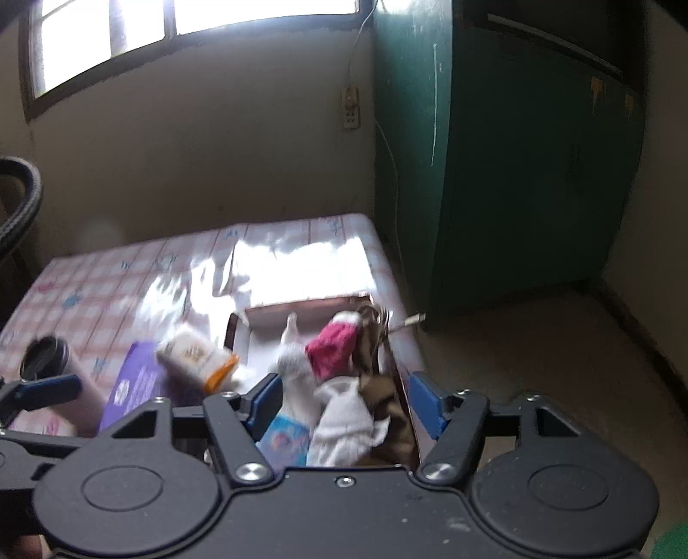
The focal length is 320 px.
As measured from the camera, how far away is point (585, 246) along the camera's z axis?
889 mm

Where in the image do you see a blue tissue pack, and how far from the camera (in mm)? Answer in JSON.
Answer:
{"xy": [286, 439], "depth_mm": 273}

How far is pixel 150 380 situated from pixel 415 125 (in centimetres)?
81.7

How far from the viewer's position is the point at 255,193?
1.183m

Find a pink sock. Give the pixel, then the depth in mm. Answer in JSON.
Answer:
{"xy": [333, 348], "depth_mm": 346}

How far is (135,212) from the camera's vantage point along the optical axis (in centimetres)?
107.9

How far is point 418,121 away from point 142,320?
76.9 centimetres

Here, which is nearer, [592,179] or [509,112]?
[509,112]

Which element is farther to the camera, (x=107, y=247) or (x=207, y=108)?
(x=107, y=247)

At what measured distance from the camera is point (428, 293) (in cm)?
91.2

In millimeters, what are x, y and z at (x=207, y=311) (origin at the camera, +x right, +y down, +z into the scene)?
(-215, 13, 466)

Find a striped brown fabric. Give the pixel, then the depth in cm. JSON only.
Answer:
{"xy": [383, 404], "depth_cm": 30.7}

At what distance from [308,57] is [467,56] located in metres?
0.666

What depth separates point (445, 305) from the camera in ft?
3.093

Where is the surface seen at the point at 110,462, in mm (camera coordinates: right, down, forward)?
(-51, 34, 49)

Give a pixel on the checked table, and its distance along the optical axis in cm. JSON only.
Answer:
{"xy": [108, 284], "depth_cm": 52.7}

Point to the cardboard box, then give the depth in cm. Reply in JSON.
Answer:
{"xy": [301, 308], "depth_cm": 42.7}

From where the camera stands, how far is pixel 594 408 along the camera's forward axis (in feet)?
2.382

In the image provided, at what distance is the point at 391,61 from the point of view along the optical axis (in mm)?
768

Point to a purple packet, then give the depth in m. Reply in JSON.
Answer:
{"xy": [133, 387], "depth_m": 0.269}

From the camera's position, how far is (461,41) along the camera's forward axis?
45.3 centimetres

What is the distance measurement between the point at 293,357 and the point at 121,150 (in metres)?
1.185

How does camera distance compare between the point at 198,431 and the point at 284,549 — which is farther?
the point at 198,431
